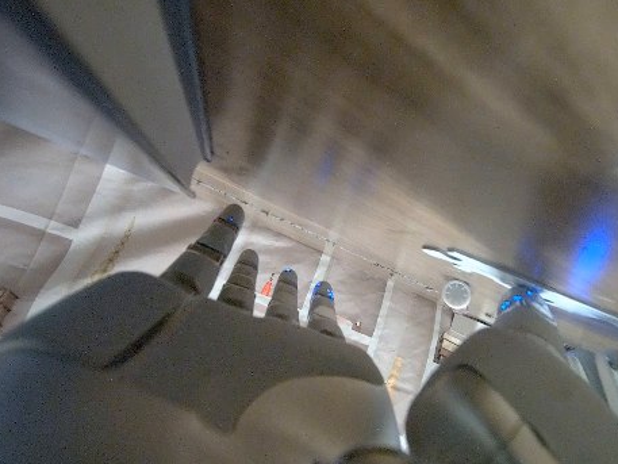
the spot at [6, 253] distance to camera = 471 millimeters.
range to the spot at [4, 256] = 470 millimeters.
depth of the spot at [85, 263] = 493 millimeters.
Euclidean the spot at [79, 260]–the spot at [6, 253] = 91 millimeters.
